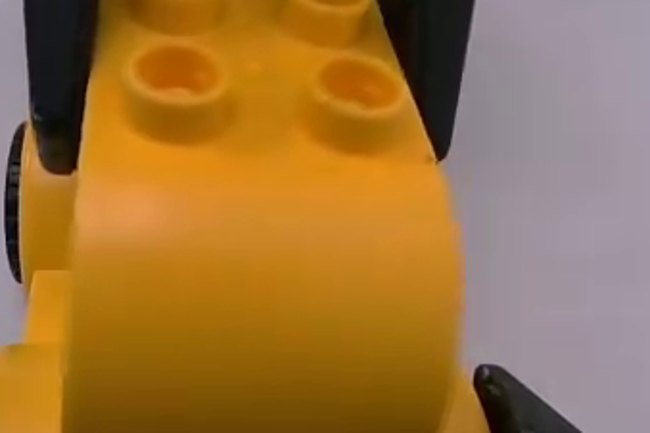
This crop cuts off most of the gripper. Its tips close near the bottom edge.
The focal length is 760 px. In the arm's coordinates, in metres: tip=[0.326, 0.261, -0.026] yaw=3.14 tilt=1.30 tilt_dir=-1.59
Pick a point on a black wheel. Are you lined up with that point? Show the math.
Black wheel: pixel (14, 244)
Where the gripper would land if lowered straight down: (228, 414)
Offset right in the image ≈ -0.032 m
Offset up in the image ≈ 0.026 m
Image right, in the arm's axes = (cos(yaw), sin(yaw)) = (cos(3.14), sin(3.14)) = (-1.000, 0.002)
Image up, in the arm's axes = (-sin(yaw), cos(yaw)) = (-0.002, -1.000)
Move = offset right · image right + offset up · image up = -0.032 · (-1.000, 0.002) + 0.026 · (-0.002, -1.000) = (0.032, -0.026) m
Target = tip + move = (0.326, 0.261) + (0.032, -0.026) = (0.358, 0.235) m
Length of the move = √(0.032² + (-0.026)²) = 0.041 m
Lined up (within 0.02 m)? 0.041 ≥ 0.02, so no
